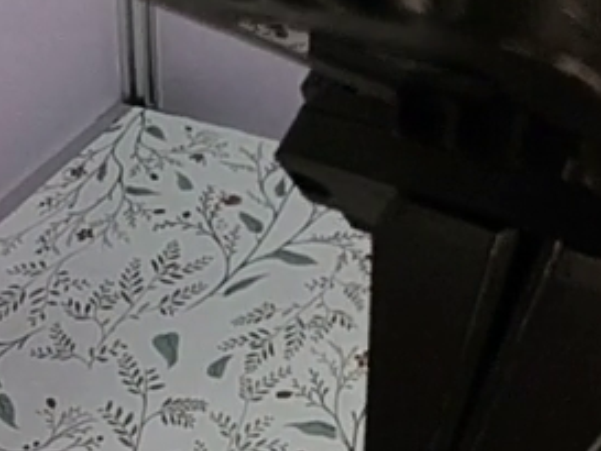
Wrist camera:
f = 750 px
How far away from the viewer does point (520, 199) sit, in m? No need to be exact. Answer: About 0.10 metres
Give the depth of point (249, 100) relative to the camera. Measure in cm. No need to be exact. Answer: About 77 centimetres
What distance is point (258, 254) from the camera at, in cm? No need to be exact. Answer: About 58 centimetres
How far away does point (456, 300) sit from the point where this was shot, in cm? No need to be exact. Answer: About 10 centimetres
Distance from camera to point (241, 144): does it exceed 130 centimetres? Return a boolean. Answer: False
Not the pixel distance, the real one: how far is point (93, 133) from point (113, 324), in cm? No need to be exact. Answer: About 29 centimetres
